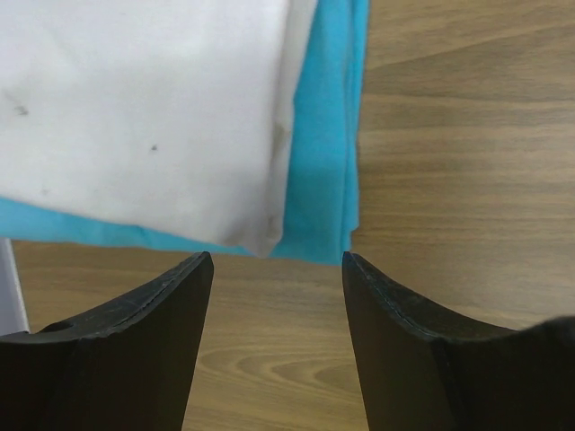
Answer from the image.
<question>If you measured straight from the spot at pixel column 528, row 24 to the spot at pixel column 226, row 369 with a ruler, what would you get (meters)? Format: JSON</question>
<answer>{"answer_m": 0.245}</answer>
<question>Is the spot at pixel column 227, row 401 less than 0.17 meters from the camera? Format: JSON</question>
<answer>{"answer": false}</answer>
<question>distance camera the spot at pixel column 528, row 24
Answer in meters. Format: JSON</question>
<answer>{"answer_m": 0.148}</answer>
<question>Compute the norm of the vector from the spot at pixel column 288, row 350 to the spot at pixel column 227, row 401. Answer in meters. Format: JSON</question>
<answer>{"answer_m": 0.063}</answer>
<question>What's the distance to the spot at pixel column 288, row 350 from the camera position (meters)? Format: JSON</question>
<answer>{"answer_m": 0.215}</answer>
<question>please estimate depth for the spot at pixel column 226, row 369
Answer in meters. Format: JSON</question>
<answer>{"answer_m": 0.230}</answer>
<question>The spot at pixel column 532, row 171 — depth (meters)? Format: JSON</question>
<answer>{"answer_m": 0.160}</answer>
